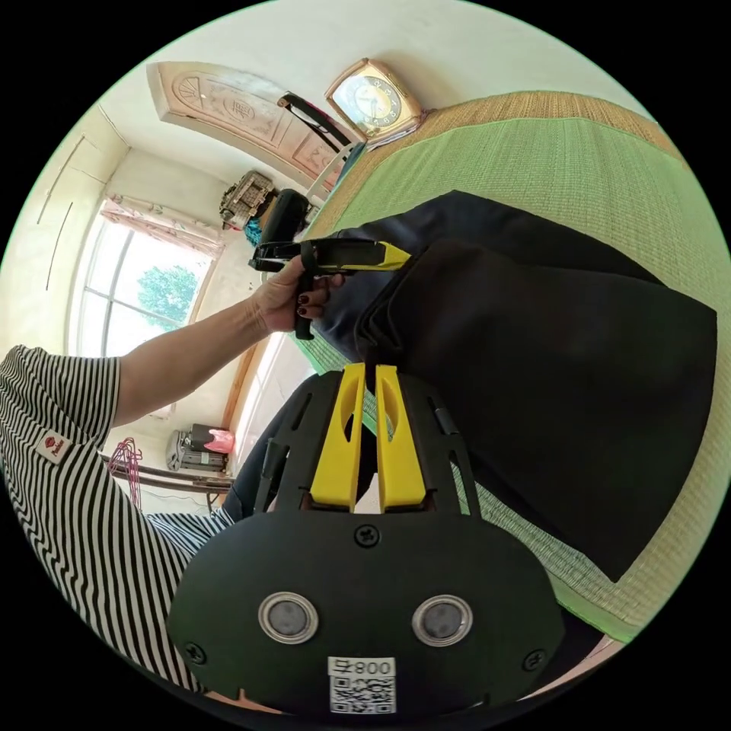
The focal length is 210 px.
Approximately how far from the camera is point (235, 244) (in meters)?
2.127

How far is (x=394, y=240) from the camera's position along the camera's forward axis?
297 mm

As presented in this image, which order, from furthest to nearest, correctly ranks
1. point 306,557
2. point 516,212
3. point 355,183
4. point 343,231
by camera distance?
1. point 355,183
2. point 343,231
3. point 516,212
4. point 306,557

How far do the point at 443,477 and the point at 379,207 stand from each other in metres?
0.553

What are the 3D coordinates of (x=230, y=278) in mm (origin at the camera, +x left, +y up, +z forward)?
(1826, 1250, 2332)

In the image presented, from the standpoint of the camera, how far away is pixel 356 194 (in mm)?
546

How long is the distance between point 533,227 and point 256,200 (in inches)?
90.70

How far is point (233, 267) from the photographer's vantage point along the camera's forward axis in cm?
227.7

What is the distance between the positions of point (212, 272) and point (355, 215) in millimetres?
2735

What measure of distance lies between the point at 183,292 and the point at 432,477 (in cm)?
346.8

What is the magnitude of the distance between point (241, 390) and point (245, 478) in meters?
3.315

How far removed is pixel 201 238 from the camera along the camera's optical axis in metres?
1.808

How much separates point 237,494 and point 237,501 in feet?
0.038

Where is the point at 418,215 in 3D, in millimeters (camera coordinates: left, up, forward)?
(-78, 243, 275)

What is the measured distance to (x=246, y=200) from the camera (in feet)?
4.613

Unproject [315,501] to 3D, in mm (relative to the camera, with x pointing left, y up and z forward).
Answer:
(16, -40, 59)

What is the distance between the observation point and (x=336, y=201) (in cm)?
65.8

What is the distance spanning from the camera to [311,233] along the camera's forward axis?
716 mm

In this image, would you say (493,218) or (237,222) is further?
(237,222)

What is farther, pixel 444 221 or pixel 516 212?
pixel 444 221

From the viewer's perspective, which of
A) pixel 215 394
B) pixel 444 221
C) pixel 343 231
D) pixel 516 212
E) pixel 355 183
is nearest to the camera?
pixel 516 212

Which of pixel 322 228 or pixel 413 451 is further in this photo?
pixel 322 228

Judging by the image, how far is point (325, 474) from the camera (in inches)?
2.56
